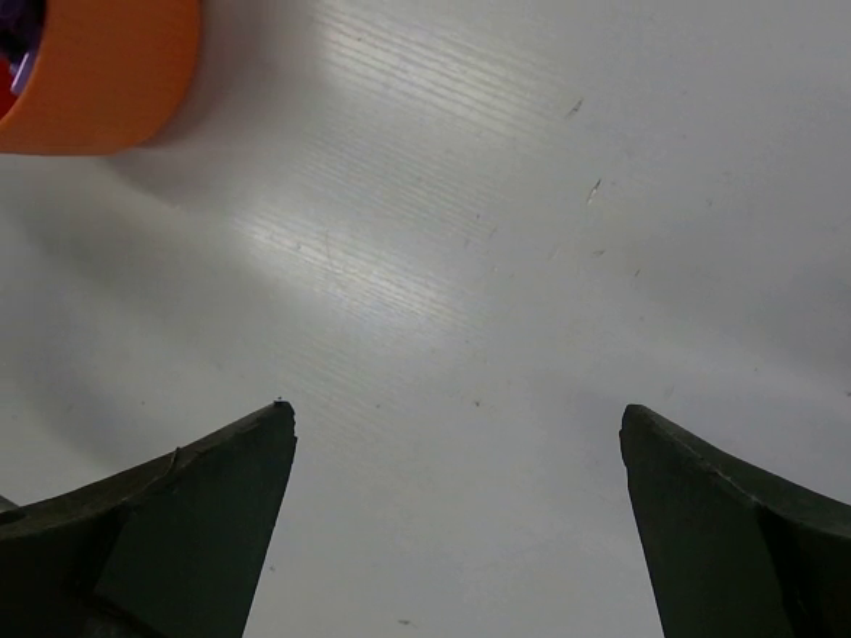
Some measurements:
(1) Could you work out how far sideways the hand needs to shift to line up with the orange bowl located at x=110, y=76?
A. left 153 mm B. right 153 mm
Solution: A
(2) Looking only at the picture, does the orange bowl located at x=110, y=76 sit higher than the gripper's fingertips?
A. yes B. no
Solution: A
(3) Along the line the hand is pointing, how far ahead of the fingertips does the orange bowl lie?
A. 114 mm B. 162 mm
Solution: B
